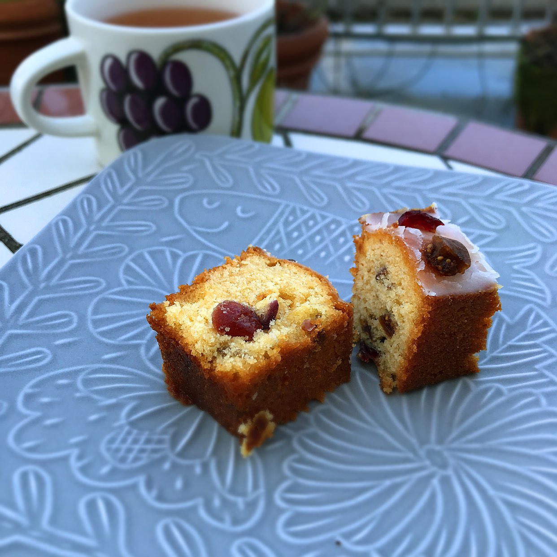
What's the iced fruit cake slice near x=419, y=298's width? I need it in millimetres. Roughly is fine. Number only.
40

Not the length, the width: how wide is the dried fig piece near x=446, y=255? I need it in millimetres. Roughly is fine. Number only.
13

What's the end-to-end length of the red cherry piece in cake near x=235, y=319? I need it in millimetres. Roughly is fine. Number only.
14

